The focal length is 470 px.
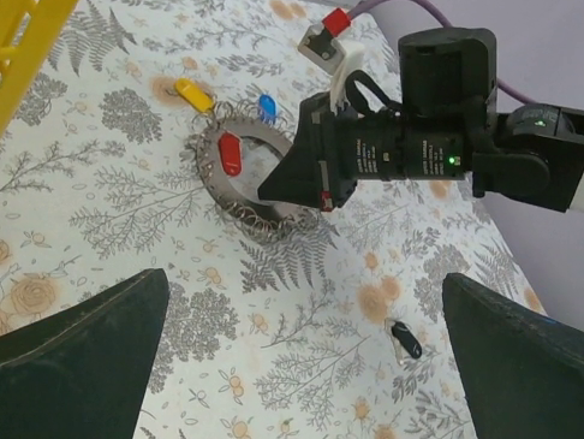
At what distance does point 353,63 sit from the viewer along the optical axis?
39.6 centimetres

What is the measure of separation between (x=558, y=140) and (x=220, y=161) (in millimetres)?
306

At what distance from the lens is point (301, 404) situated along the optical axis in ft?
1.348

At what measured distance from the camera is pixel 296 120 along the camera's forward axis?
59.3 cm

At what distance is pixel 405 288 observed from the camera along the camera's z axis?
1.862 feet

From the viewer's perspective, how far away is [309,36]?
0.387 meters

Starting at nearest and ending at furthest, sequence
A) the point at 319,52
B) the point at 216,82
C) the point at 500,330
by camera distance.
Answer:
the point at 500,330, the point at 319,52, the point at 216,82

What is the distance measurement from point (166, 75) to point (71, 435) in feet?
1.516

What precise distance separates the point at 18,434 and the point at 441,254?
0.623m

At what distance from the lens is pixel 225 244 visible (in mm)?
444

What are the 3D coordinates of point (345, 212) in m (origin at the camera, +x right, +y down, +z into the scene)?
(0.065, -0.009, 0.568)

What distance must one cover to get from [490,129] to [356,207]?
24.4 cm

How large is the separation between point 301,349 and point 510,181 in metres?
0.234

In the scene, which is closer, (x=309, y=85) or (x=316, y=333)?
(x=316, y=333)

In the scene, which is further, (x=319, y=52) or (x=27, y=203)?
(x=319, y=52)

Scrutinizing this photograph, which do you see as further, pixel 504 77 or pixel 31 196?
pixel 504 77

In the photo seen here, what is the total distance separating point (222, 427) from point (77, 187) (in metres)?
0.223

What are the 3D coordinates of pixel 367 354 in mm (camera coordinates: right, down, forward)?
(78, 139, 482)

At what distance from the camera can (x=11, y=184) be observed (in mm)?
357

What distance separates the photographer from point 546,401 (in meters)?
0.083

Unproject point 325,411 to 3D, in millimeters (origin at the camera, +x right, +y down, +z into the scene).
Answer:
(30, 174, 422)

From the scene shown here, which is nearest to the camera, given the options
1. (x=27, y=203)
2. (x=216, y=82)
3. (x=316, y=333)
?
(x=27, y=203)

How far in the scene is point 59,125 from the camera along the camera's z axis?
0.403 meters
